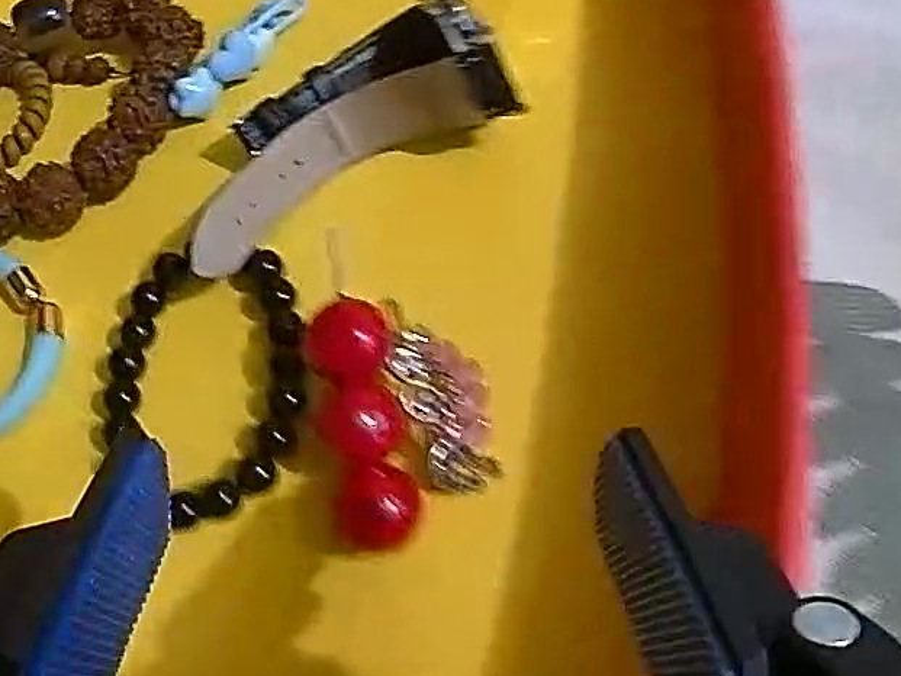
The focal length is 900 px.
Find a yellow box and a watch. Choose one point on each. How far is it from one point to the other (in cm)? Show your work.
Yellow box: pixel (608, 242), depth ~ 22.5 cm
Watch: pixel (431, 73), depth ~ 22.6 cm
Difference across the image ~ 6.2 cm
Depth difference = 22.6 - 22.5 = 0.1 cm
Total distance = sqrt(difference across the image**2 + depth difference**2) = sqrt(6.2**2 + 0.1**2) = 6.2 cm
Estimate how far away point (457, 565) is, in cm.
18.5
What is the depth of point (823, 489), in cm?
18.5
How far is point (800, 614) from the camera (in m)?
0.075
